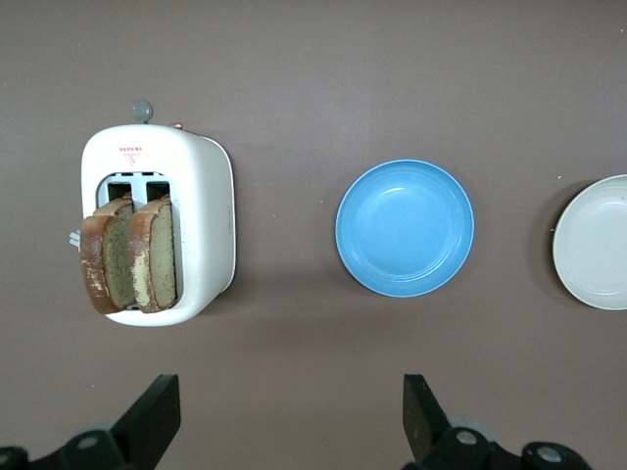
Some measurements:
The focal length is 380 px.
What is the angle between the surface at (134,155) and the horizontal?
4°.
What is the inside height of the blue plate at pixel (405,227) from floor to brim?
0.7 in.
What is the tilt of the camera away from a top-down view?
7°.
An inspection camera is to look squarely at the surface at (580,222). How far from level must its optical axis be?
83°.
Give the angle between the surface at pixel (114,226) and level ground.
86°.
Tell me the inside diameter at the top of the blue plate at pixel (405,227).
7.4 in.
